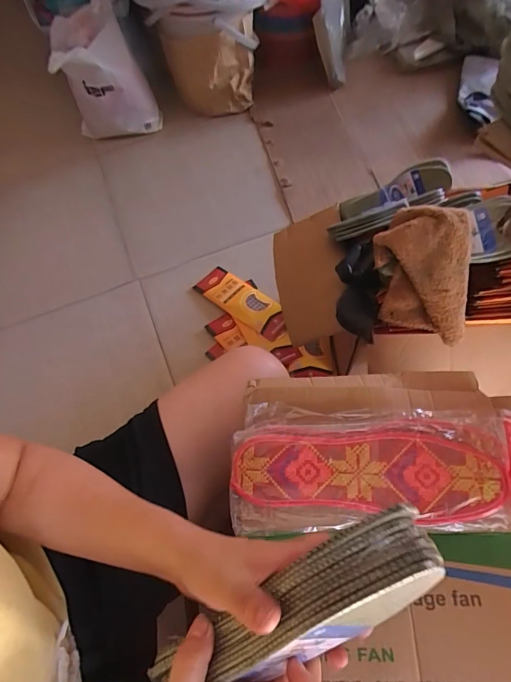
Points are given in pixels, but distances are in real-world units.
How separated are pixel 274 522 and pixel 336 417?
12.2cm

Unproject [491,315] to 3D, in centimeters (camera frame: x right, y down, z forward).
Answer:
(40.5, -4.2, 69.1)

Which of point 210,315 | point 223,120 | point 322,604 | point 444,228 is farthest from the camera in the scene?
point 223,120

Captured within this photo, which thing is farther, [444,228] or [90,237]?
[90,237]

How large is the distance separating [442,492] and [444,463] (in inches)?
1.07

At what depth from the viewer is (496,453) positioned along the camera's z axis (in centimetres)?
38.7

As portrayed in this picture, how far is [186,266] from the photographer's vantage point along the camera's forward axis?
120.5cm

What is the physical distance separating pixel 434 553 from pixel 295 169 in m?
1.28

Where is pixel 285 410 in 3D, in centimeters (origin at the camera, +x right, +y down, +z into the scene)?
(3.2, 7.5, 42.2)

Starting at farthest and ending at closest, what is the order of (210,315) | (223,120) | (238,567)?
(223,120), (210,315), (238,567)

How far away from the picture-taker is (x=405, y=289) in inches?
25.60

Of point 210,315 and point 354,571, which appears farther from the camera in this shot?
point 210,315

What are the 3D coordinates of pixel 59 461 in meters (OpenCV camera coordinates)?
(-0.183, 0.113, 0.370)

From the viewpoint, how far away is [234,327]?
1.05 meters

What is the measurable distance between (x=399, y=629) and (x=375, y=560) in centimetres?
17.3

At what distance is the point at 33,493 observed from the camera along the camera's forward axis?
13.26 inches

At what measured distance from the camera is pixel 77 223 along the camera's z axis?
4.428 ft

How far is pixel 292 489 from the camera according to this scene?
38.0cm

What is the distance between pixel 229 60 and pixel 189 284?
0.73 metres

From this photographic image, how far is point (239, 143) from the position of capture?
4.706ft

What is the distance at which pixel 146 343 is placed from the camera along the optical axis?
108.1 cm

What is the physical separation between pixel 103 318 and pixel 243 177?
68.6cm

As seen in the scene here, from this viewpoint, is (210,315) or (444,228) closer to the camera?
(444,228)
